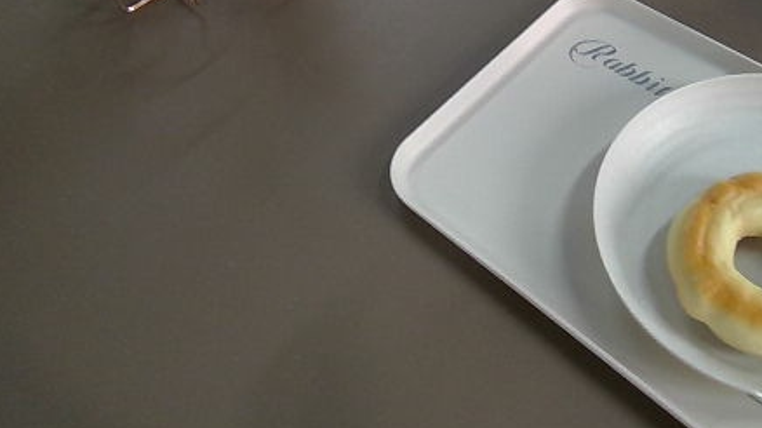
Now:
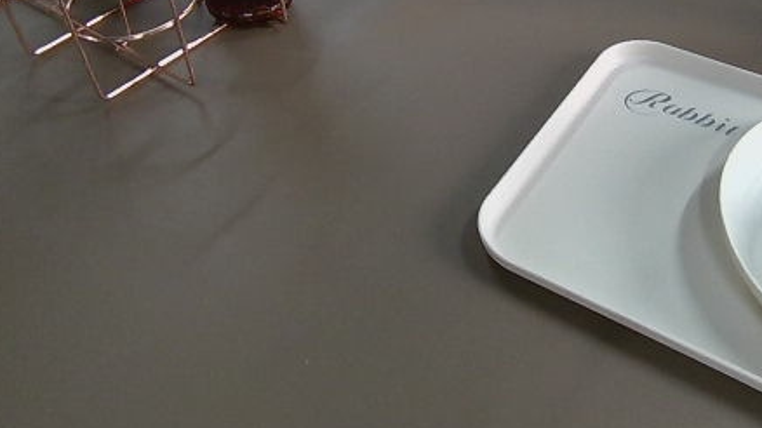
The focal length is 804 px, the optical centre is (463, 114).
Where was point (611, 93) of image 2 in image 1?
[560, 41]
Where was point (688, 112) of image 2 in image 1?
[626, 67]
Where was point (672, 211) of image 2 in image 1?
[574, 168]
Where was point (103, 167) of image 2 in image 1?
[116, 75]
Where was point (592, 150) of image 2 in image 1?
[522, 99]
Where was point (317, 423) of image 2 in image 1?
[226, 316]
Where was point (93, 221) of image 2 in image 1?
[99, 123]
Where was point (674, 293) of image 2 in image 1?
[546, 246]
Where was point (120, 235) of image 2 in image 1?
[117, 138]
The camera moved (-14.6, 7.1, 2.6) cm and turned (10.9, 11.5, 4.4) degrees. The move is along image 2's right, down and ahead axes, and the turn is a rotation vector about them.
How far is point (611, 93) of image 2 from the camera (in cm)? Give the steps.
Match in image 1: (560, 41)
Lens distortion: small
Without the rotation = (560, 41) rotated by (-10.9, -11.5, -4.4) degrees = (398, 194)
Disparity in x = 398 - 611 = -213 px
Pixels from centre = 398 - 463 = -65 px
Depth = (focal length * move right - pixels from centre * move ahead) / disparity = (804 * (-14.6) - (-65) * 2.6) / (-213) = (-11738.4 - (-169)) / (-213) = -11569.4 / (-213) = 54.3 cm
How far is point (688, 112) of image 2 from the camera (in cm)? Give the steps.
Match in image 1: (626, 67)
Lens distortion: small
Without the rotation = (626, 67) rotated by (-10.9, -11.5, -4.4) degrees = (464, 214)
Disparity in x = 464 - 688 = -224 px
Pixels from centre = 464 - 463 = 1 px
Depth = (focal length * move right - pixels from centre * move ahead) / disparity = (804 * (-14.6) - 1 * 2.6) / (-224) = (-11738.4 - 2.6) / (-224) = -11741 / (-224) = 52.4 cm
